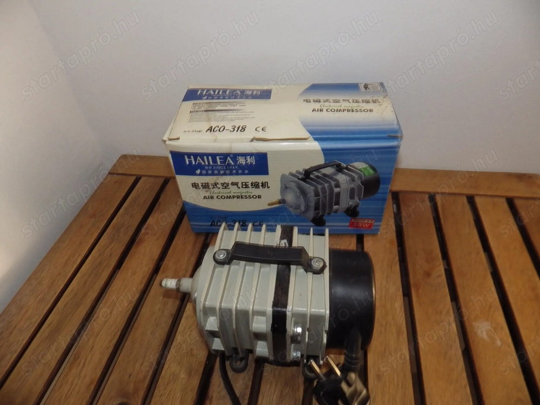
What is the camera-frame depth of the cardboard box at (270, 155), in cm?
48.1
